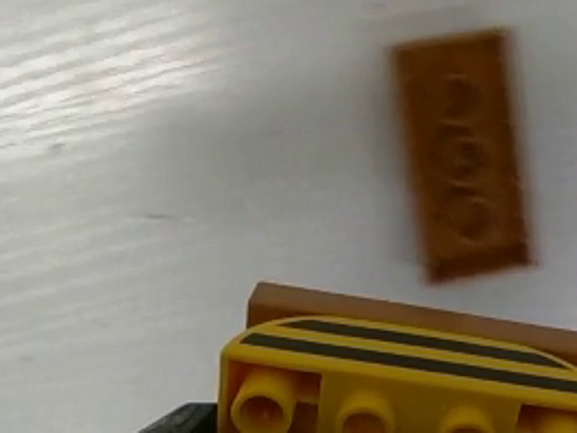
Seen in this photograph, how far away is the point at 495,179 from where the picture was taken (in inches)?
8.77

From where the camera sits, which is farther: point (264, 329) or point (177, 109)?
point (177, 109)

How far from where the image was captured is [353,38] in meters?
0.224

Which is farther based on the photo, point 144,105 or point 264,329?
point 144,105

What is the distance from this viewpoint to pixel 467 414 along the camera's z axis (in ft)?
0.413

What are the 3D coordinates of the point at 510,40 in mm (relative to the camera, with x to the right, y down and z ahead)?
(58, -46, 225)

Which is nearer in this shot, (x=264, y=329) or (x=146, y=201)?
(x=264, y=329)

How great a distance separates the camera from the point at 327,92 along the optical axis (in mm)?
227

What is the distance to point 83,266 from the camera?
0.235m

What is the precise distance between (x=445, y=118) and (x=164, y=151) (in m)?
0.072

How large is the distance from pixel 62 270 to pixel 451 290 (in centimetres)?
10.4

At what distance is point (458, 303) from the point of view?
0.783ft

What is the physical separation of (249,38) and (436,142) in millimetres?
53

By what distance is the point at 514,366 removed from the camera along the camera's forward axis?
13.4cm

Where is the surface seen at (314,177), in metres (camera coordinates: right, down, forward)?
(0.007, -0.010, 0.231)

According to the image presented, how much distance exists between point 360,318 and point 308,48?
98 millimetres

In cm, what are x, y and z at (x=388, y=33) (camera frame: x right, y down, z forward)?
(2.6, -4.6, 22.4)

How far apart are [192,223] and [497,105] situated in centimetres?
8.5

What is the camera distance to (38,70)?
0.740 ft

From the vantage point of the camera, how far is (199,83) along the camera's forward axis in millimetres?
227

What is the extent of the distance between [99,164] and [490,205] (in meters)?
0.101
